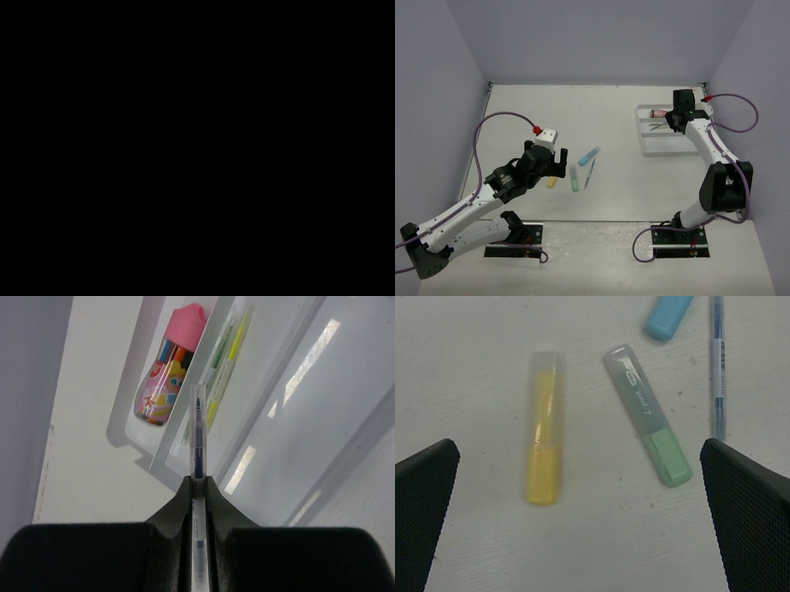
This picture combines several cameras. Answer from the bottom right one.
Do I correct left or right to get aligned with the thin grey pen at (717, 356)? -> right
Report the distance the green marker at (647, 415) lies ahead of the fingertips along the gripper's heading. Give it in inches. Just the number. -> 4.8
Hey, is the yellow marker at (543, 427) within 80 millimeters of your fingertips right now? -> no
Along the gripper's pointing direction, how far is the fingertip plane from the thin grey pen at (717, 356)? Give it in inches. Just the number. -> 6.7
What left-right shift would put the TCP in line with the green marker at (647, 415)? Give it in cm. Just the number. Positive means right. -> +4.8
